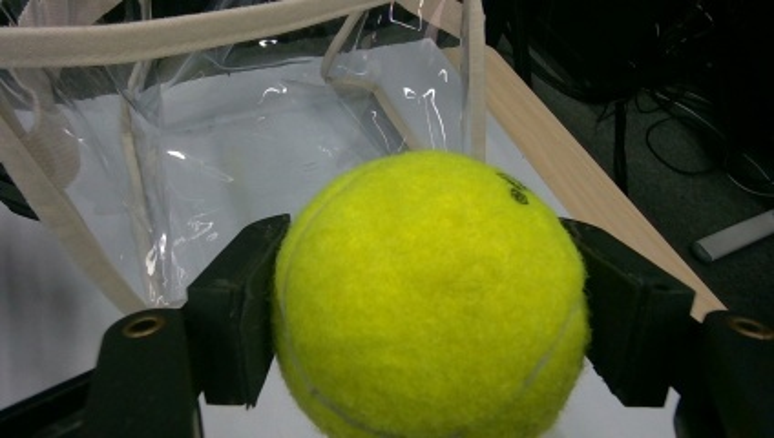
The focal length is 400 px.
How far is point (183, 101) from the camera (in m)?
0.380
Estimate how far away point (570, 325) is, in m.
0.071
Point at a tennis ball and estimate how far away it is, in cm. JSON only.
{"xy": [431, 325], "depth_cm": 6.4}
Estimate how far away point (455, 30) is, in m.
0.338
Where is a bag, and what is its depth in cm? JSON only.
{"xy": [183, 119], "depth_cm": 36.9}
